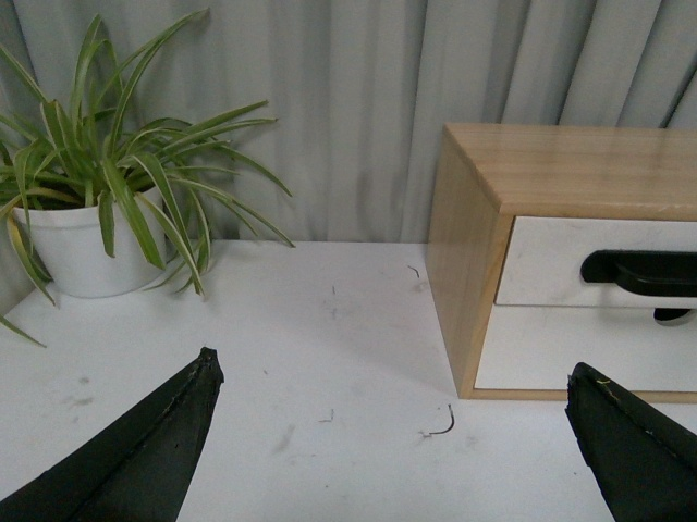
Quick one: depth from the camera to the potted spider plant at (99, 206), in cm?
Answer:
43.1 centimetres
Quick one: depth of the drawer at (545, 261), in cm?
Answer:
33.8 centimetres
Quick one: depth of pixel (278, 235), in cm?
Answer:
69.9 centimetres
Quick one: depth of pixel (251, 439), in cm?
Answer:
38.2 centimetres
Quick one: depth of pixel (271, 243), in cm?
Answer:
70.1 centimetres
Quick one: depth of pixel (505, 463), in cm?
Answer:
36.6 centimetres
